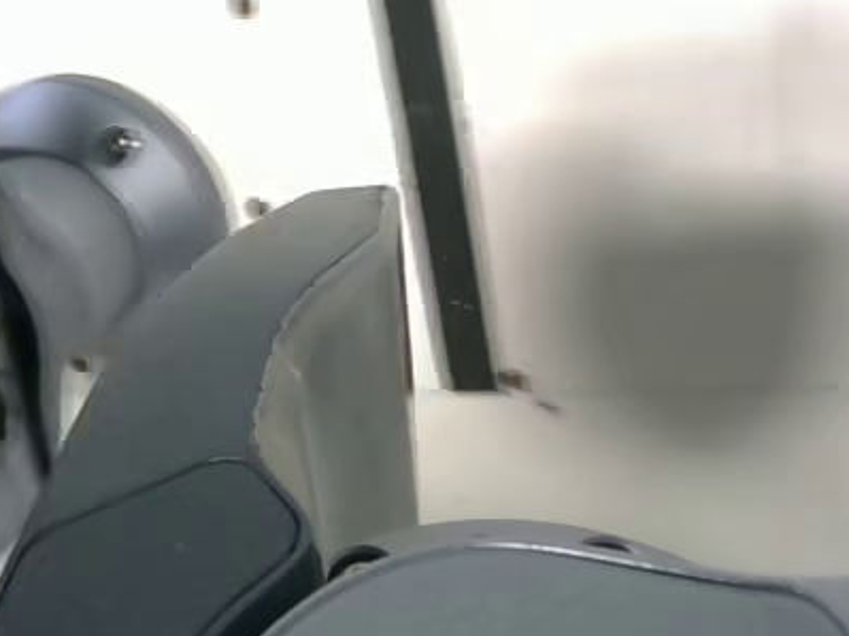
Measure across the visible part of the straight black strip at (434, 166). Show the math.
Real size ≈ 1.9 cm
Endpoints: (402, 172), (463, 162)
Size in pixels = √((463 - 402)² + (172 - 162)²) = 62 px
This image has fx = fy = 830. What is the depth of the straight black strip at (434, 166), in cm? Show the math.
Depth = focal length × real size / size in pixels = 830 × 1.9 / 62 = 25.4 cm
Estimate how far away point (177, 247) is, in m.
0.28
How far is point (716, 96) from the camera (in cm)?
22.9
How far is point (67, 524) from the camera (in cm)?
7.2
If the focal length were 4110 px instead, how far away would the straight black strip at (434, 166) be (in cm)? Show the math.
Depth = focal length × real size / size in pixels = 4110 × 1.9 / 62 = 126.0 cm
